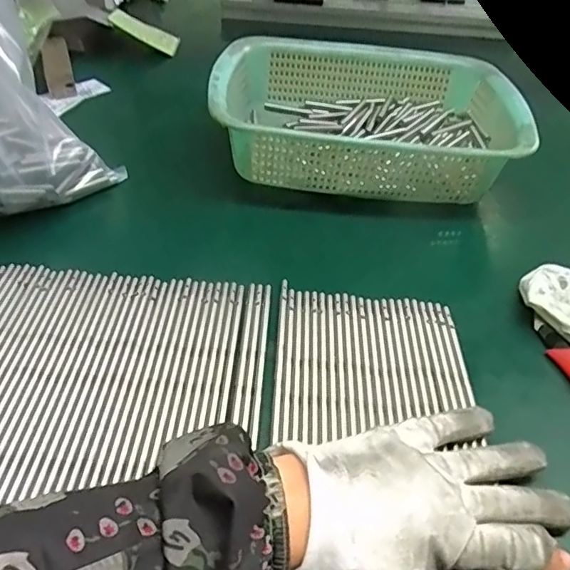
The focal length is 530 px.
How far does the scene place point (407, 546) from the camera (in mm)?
238

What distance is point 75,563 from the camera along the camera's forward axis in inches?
7.58

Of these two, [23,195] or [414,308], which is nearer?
[414,308]

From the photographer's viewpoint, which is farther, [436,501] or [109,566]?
[436,501]

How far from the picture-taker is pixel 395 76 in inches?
24.42

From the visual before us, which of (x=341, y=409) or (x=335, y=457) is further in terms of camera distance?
(x=341, y=409)

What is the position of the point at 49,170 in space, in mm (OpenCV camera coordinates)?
(-205, -100, 460)

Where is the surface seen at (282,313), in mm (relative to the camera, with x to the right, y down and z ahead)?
(-2, 21, 401)

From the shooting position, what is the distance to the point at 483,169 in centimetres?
47.7

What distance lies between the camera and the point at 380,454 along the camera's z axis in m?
0.281

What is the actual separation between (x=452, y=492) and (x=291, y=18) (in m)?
0.871

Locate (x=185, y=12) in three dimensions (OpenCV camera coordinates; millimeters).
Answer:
(-184, -505, 980)

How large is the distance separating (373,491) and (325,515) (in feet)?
0.096

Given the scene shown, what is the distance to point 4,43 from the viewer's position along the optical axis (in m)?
0.411

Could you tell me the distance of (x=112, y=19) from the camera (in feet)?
2.500

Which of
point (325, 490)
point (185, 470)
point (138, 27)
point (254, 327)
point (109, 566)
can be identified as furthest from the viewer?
point (138, 27)

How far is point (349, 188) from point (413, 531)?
329 millimetres

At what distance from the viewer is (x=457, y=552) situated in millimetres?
252

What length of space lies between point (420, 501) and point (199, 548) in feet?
0.357

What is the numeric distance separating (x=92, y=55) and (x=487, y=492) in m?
0.804

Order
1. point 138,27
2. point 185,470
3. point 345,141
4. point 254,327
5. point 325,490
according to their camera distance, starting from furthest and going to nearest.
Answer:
1. point 138,27
2. point 345,141
3. point 254,327
4. point 325,490
5. point 185,470

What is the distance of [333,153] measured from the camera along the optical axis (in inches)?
18.28

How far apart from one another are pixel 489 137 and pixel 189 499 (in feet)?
1.572
